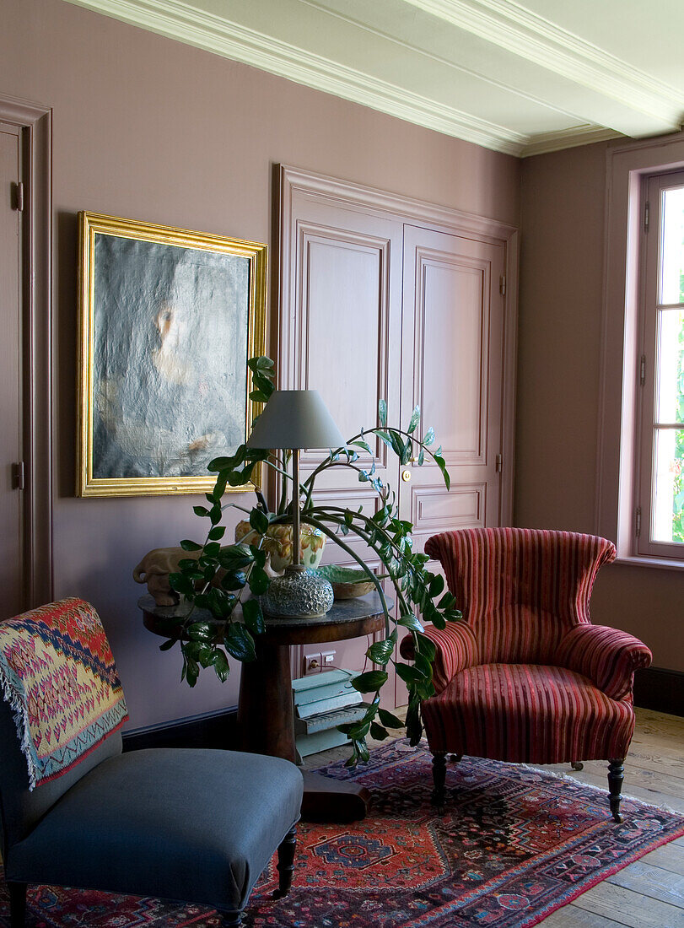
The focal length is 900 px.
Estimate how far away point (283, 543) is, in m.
2.840
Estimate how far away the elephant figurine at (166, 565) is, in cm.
288.5
